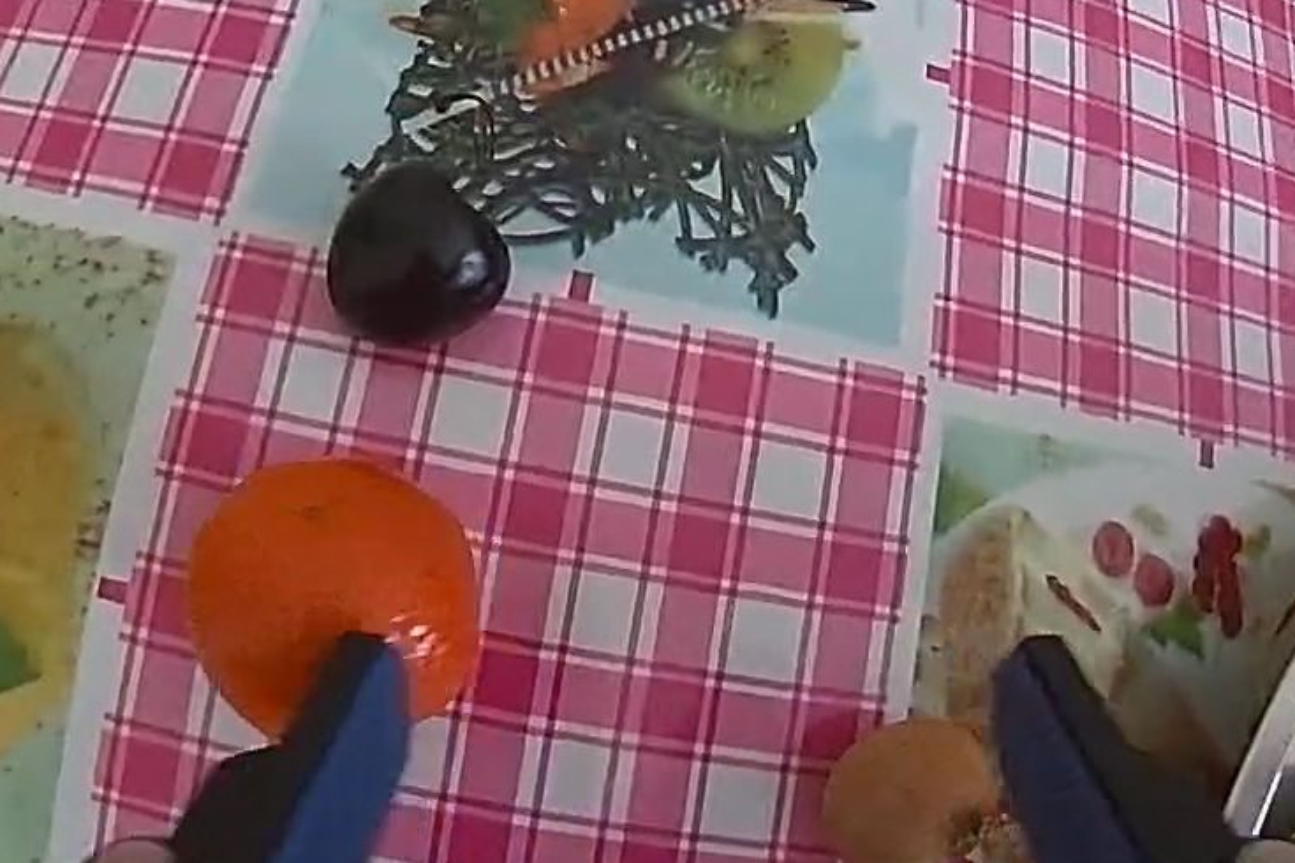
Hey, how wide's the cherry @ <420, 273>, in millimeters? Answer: Maybe 27 mm.
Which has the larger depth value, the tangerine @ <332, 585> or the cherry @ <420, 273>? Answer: My answer is the cherry.
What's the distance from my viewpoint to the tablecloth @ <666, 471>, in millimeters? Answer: Estimated at 173 mm.
